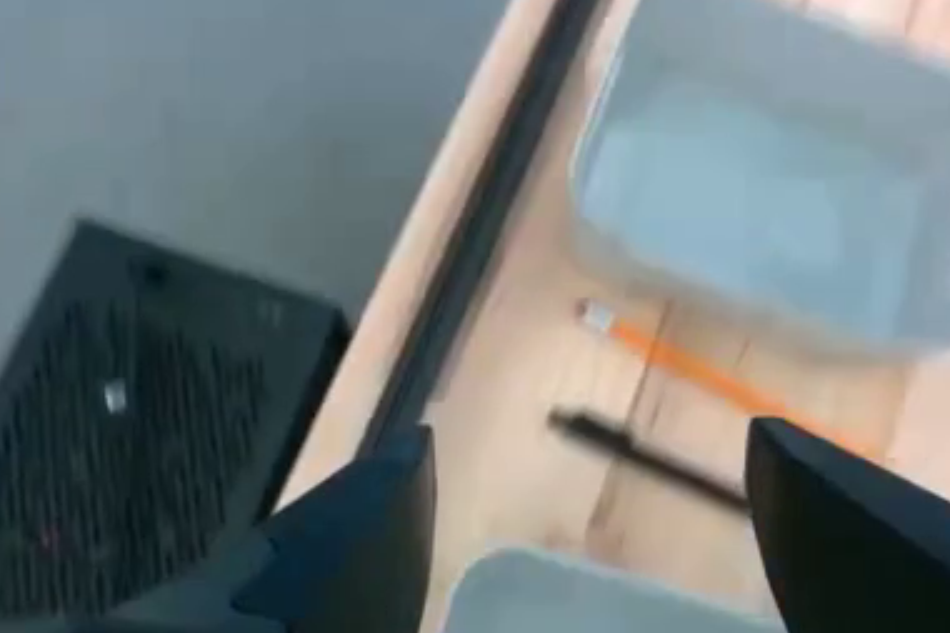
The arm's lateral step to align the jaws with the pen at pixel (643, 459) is 5.3 cm right.
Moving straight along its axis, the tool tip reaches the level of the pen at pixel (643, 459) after 25.7 cm.
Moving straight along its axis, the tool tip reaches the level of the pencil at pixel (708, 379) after 28.2 cm.
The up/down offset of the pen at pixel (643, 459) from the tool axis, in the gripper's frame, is 14.7 cm down.
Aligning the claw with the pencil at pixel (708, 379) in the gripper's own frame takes 8.8 cm right and 11.6 cm down.
